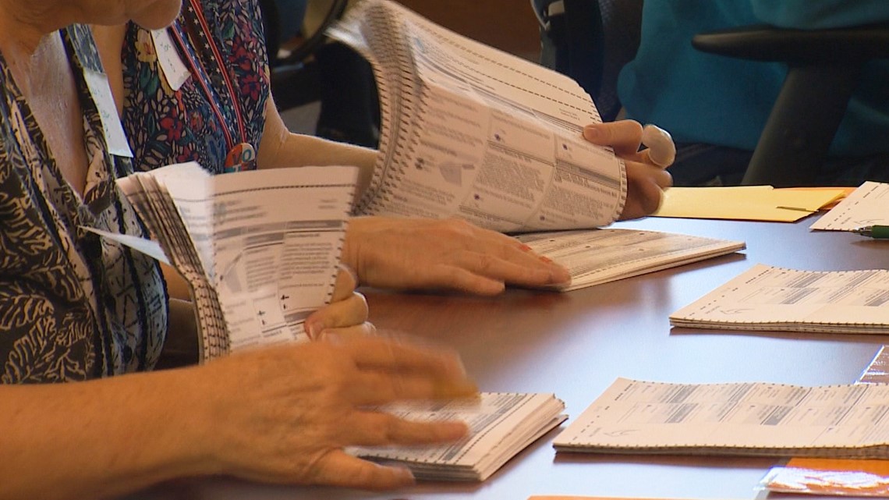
[request] Which of these is closer to the viewer: the yellow envelope at 746,202 or the name badge at 108,113?
1. the name badge
2. the yellow envelope
[reply] 1.
[request] Which of these is closer to the viewer: the spot at pixel 387,80 or the spot at pixel 773,352?
1. the spot at pixel 773,352
2. the spot at pixel 387,80
[reply] 1.
[request] distance the name badge at 108,113 and the yellow envelope at 746,202
1. 3.28 m
2. 1.59 m
3. 0.77 m
[reply] 3.
[request] What is the distance between the camera and the spot at pixel 474,265?
1. 0.74 m
2. 1.67 m
3. 1.11 m
4. 0.49 m
[reply] 2.
